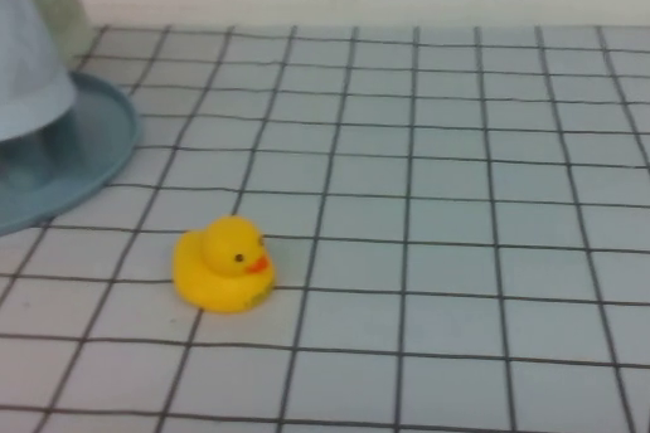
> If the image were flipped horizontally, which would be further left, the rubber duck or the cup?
The rubber duck.
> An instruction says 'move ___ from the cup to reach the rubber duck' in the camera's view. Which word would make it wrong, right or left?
Left.
